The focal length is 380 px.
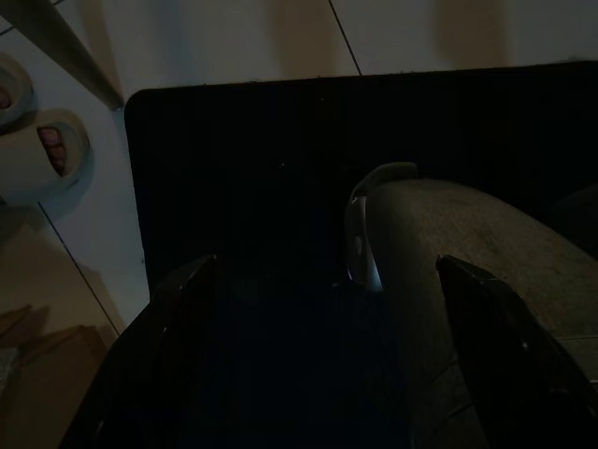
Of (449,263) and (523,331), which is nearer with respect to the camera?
(523,331)

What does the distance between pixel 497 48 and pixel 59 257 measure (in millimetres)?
805

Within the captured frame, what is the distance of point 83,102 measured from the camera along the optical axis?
0.582 metres

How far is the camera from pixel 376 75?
0.605 meters

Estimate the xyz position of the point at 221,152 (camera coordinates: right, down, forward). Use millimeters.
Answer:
(-127, -116, 603)

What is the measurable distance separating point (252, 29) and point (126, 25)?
19.4cm

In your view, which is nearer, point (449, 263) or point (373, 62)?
point (449, 263)

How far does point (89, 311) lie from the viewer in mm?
634

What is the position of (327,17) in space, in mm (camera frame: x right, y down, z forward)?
(42, -330, 589)

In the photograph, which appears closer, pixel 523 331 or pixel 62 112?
pixel 523 331

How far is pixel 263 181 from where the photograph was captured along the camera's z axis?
0.613m

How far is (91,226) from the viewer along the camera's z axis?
615mm

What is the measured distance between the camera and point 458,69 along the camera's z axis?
609mm

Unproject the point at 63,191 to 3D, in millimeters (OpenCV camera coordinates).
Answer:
(-389, -55, 602)

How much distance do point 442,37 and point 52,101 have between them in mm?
630

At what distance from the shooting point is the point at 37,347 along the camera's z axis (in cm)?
54.0

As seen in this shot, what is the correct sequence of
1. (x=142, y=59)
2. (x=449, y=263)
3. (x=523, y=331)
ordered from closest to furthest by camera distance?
1. (x=523, y=331)
2. (x=449, y=263)
3. (x=142, y=59)

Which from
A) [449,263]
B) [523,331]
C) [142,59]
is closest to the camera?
[523,331]

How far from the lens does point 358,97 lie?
1.996ft

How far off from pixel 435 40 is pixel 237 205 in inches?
16.46

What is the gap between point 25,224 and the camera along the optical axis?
0.603 meters

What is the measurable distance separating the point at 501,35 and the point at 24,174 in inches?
30.58

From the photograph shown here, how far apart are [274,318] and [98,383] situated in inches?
23.61
